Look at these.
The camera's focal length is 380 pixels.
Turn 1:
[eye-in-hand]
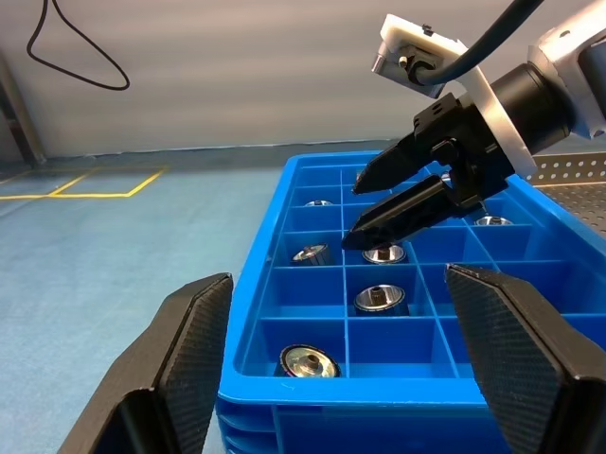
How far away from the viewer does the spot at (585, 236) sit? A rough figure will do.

It's roughly 9 inches from the lens.

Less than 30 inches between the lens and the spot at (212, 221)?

Yes.

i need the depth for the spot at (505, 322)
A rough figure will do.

About 3 inches from the camera.

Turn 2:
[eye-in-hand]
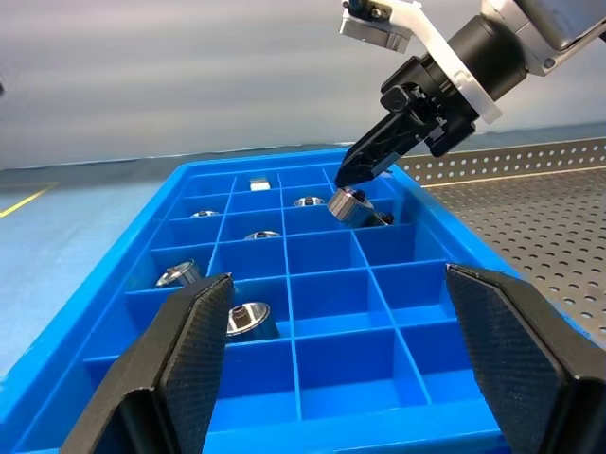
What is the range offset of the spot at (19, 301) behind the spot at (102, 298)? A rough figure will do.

4 inches behind.

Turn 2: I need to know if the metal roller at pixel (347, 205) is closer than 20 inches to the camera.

Yes.

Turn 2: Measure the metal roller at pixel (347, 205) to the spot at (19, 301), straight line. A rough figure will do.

My estimate is 11 inches.

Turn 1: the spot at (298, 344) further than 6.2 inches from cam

Yes.

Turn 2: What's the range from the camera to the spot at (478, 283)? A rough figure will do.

3 inches or so.

